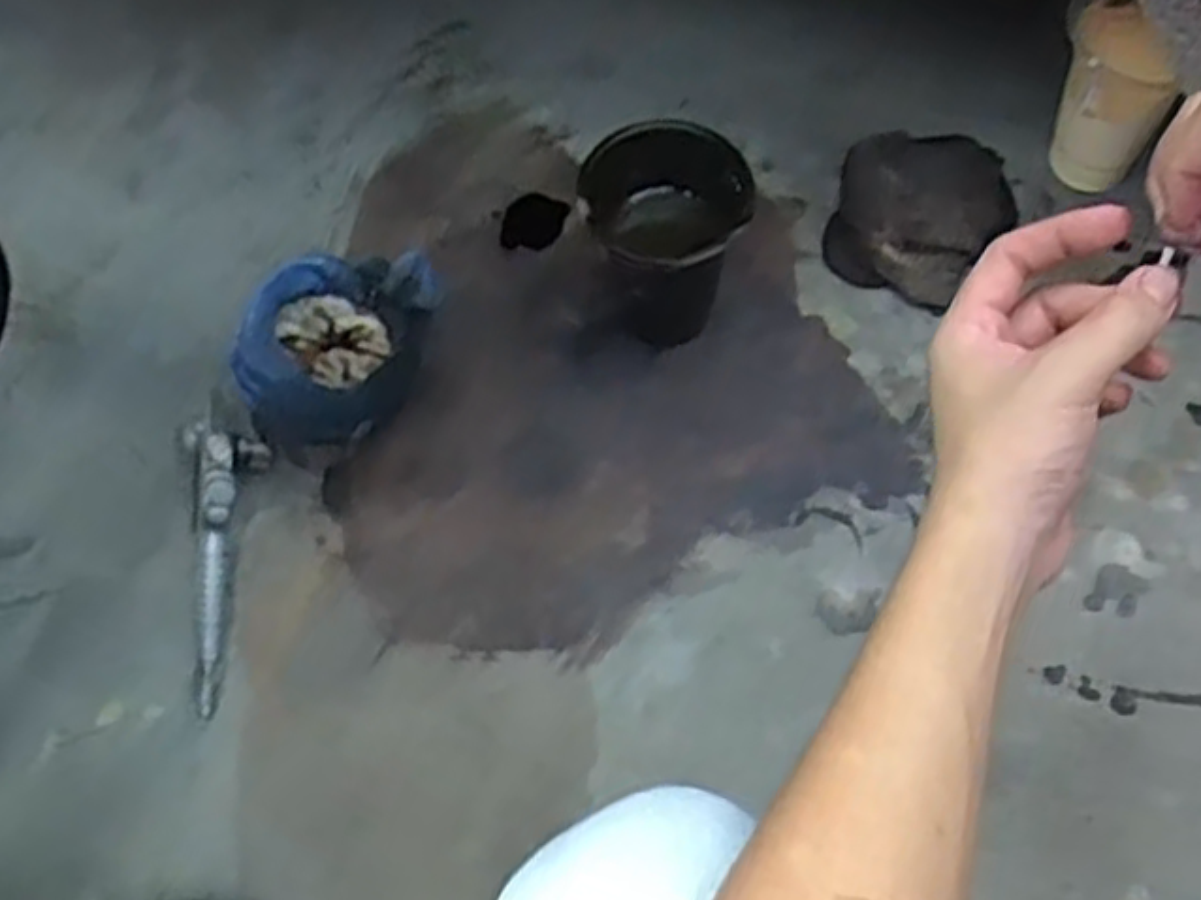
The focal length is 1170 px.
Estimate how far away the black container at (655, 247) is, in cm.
81.7
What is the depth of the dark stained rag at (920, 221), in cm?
89.4
